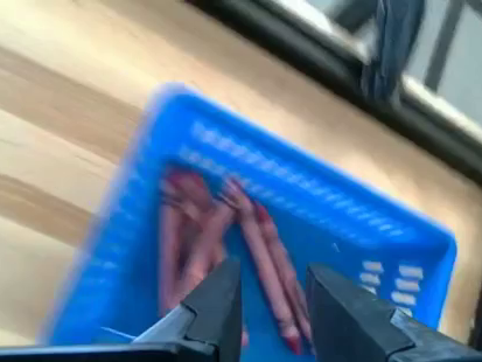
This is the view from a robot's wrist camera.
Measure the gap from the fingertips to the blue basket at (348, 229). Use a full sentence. From the fingertips, the distance to the blue basket comes to 4.3 inches.
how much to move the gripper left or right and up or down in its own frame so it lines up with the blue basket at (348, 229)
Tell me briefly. It's 1.8 inches to the right and 1.1 inches down.
